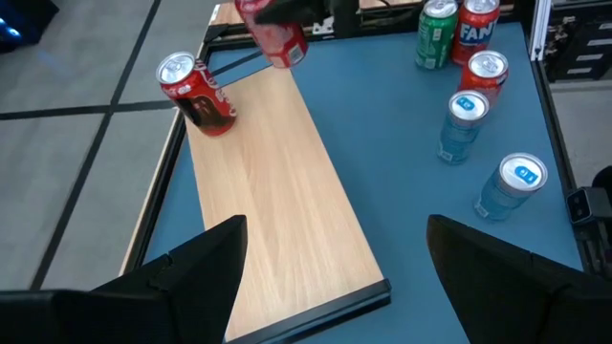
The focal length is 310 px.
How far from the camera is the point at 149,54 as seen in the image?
218.6 centimetres

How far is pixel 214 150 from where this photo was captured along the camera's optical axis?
484mm

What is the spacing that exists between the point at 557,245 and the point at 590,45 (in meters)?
0.505

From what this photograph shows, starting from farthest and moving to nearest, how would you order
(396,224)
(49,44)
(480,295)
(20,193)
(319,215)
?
1. (49,44)
2. (20,193)
3. (396,224)
4. (319,215)
5. (480,295)

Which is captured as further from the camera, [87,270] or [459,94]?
[87,270]

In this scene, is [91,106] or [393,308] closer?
[393,308]

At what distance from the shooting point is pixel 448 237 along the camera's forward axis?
9.2 centimetres

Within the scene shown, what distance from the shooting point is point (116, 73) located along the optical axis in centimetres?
216.2

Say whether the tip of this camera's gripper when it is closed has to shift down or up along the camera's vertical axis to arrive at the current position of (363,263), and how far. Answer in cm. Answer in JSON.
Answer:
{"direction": "down", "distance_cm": 8.4}

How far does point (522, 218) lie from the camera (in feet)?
1.633

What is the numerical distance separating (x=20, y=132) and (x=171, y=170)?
2.207m

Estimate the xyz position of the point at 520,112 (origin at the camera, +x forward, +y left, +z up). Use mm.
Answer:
(572, -395, 119)

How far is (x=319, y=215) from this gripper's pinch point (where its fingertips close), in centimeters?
29.7

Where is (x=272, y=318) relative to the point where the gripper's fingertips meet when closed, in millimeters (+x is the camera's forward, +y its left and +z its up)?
(250, 53, -148)

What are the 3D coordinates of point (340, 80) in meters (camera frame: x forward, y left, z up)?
(0.693, -0.071, 0.213)

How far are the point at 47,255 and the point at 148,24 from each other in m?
1.782

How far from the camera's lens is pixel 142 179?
1.684 meters

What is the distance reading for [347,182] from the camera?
58.5 cm

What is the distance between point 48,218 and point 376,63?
192.7cm

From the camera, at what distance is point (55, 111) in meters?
2.097

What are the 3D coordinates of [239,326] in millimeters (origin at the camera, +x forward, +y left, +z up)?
(362, 82, -177)

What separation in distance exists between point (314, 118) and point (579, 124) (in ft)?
4.594

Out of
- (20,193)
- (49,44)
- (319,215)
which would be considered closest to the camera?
(319,215)

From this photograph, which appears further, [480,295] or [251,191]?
[251,191]

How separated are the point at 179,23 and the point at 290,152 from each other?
7.728ft

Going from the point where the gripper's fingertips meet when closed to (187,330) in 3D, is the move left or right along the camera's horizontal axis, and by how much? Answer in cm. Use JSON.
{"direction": "left", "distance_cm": 3.6}

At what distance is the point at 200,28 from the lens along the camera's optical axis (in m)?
2.227
